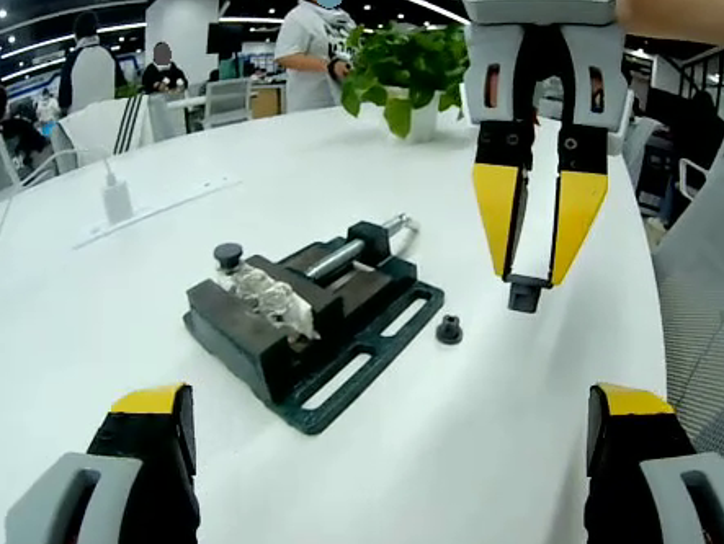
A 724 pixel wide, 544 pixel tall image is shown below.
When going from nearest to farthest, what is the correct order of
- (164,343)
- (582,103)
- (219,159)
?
(582,103) < (164,343) < (219,159)

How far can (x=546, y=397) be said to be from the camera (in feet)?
0.577

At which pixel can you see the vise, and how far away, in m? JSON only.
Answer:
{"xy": [317, 319], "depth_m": 0.186}

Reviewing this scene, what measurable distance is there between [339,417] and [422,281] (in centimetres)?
14.3

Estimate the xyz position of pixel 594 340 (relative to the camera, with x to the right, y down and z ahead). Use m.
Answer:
(0.169, 0.055, 0.210)

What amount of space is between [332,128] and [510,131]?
0.869 meters

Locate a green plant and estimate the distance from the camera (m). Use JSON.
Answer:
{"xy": [414, 69], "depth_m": 0.630}

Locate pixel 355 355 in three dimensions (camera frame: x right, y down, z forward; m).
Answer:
(-0.004, 0.052, 0.212)

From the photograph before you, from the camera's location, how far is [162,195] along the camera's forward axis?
18.52 inches

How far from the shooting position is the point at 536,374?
192 mm

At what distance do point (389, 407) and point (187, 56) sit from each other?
583.9cm

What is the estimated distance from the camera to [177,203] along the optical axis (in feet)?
1.426

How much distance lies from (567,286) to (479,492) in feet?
0.682

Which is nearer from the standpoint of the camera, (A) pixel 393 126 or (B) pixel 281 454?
(B) pixel 281 454

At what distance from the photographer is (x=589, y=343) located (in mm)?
208

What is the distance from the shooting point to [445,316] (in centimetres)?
22.4

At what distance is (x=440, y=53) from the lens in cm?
61.1

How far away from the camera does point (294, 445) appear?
0.159 meters

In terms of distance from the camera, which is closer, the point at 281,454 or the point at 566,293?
the point at 281,454
